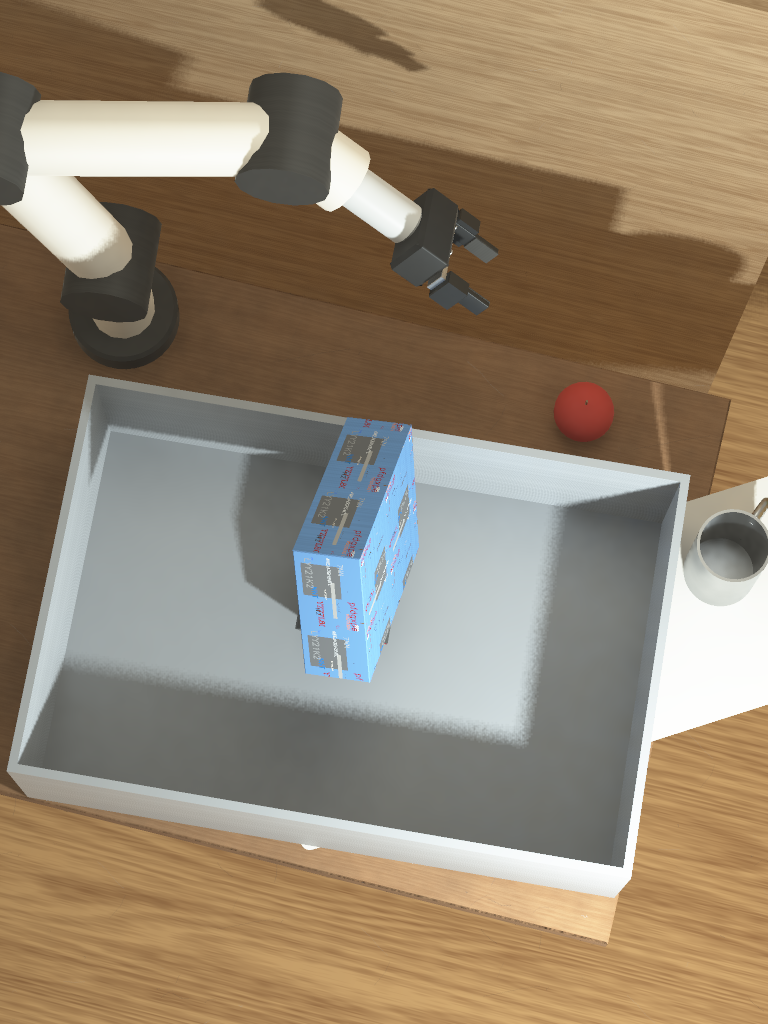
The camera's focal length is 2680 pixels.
Please tell me the depth of the box @ <357, 549> as seen from the camera.
[a] 13.8 feet [b] 2.7 feet [c] 4.6 feet [d] 8.0 feet
[d]
camera to point <499, 839> longer than camera to point <457, 918>?
[a] Yes [b] No
[b]
Guess how far the mug @ <727, 556> is from the lens.
[a] 5.5 feet [b] 3.3 feet [c] 9.1 feet
[c]
Depth of point <267, 424> from the viewer?
[a] 8.8 feet [b] 5.3 feet
[a]
From the camera, how far is point <604, 579>?
[a] 9.1 feet [b] 16.9 feet
[a]
